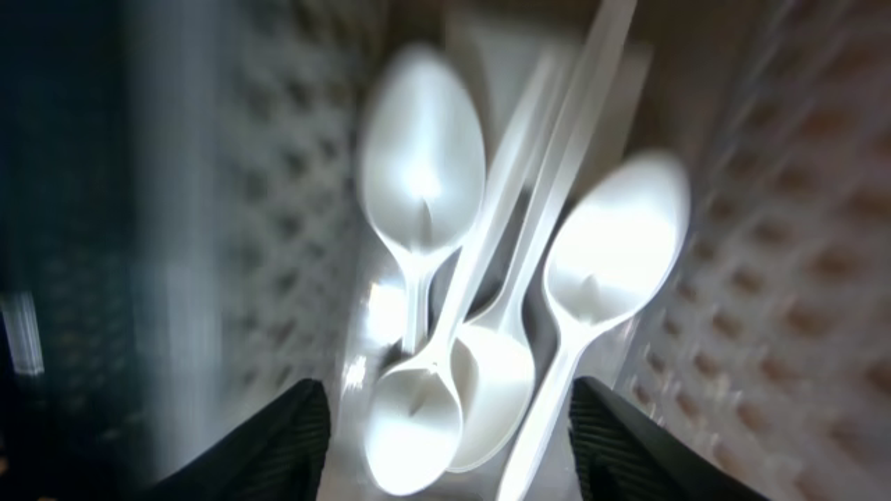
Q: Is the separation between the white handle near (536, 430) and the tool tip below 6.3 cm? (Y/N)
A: N
